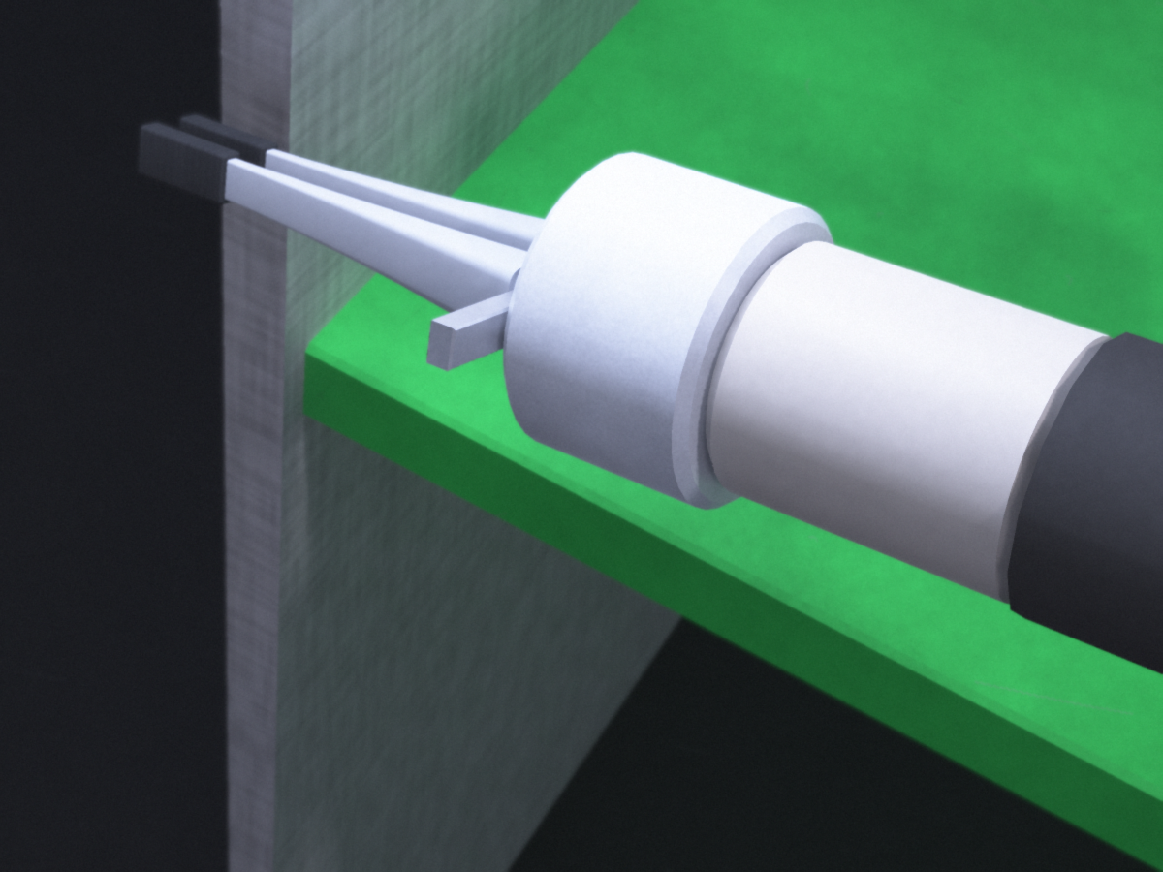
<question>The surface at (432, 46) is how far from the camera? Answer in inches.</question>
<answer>21.7 inches, roughly.</answer>
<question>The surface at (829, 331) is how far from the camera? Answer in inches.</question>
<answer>14.8 inches, roughly.</answer>
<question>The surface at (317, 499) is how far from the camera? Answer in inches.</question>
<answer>24.9 inches, roughly.</answer>
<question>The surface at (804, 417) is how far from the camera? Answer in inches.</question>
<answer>14.8 inches, roughly.</answer>
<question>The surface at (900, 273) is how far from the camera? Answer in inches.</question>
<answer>15.2 inches, roughly.</answer>
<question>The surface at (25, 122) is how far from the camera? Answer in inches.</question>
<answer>61.5 inches, roughly.</answer>
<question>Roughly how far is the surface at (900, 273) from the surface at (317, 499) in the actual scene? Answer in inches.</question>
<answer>I'd say 11.4 inches.</answer>
